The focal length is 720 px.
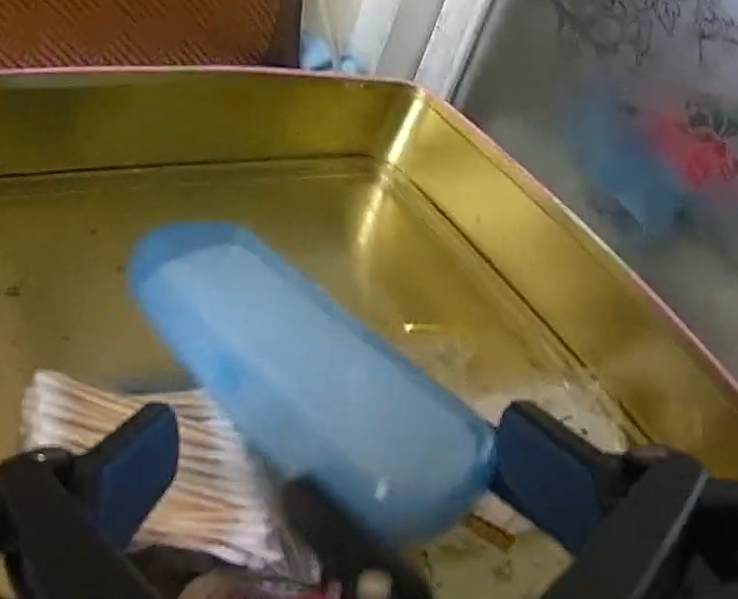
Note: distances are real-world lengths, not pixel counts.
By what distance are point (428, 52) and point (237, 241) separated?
0.394 m

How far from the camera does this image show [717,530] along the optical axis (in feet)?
0.281

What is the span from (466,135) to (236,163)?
12.8cm

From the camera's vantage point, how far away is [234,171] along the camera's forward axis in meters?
0.386

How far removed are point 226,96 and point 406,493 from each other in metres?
0.243

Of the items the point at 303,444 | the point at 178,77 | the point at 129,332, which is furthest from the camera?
the point at 178,77

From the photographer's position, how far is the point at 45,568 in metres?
0.069

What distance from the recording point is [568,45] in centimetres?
50.2

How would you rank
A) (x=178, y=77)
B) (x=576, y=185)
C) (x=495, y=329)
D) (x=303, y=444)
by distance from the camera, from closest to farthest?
(x=303, y=444)
(x=178, y=77)
(x=495, y=329)
(x=576, y=185)

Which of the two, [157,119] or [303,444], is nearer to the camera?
[303,444]

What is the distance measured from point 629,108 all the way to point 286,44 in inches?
10.08

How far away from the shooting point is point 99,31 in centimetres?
40.4

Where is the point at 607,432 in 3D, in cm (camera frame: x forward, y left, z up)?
(30.6, -10.6, -6.0)

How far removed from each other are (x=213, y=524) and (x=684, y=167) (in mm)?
405

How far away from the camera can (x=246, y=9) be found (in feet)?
1.530

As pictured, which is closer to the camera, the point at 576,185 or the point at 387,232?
the point at 387,232

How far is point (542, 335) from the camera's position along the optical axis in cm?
36.4

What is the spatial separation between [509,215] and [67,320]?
22.9 cm

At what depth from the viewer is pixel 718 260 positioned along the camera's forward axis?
45.4 centimetres

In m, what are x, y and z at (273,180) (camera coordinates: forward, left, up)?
(0.398, 0.053, 0.067)

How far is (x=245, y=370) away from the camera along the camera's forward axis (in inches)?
8.44

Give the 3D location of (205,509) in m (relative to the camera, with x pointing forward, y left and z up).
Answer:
(0.190, 0.045, -0.059)

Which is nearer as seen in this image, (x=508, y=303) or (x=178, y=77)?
(x=178, y=77)
